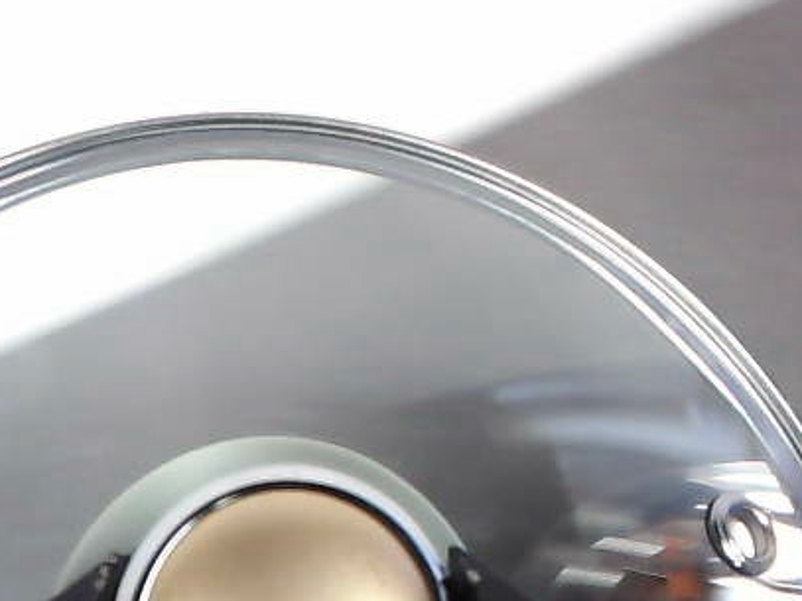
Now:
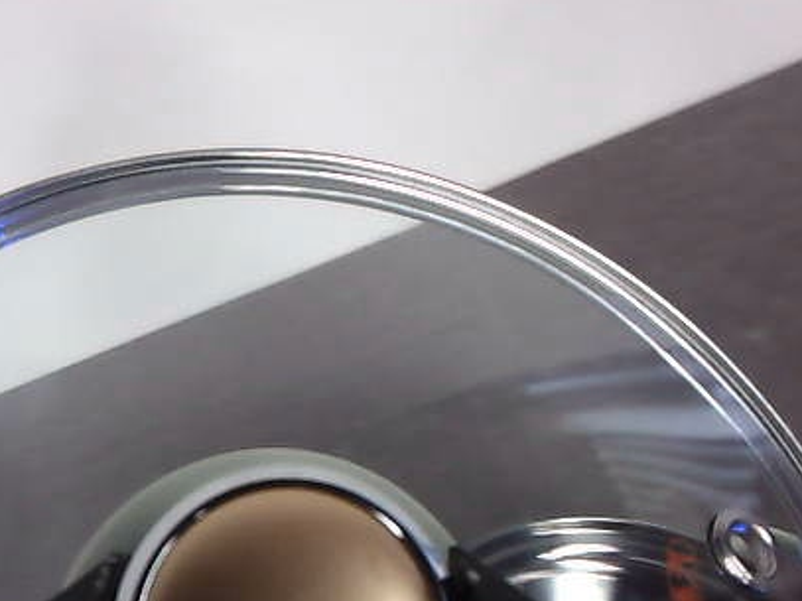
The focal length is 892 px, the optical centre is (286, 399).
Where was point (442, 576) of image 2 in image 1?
on the gripper
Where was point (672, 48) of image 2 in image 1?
out of view
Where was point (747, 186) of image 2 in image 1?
out of view
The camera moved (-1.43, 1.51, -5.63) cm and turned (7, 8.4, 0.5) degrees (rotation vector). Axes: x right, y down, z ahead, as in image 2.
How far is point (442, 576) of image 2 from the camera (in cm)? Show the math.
In image 1: it moves with the camera, so can't triangulate
Depth ≈ 11.9 cm
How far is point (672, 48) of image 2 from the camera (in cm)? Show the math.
In image 1: out of view, so can't triangulate
Depth ≈ 81.1 cm
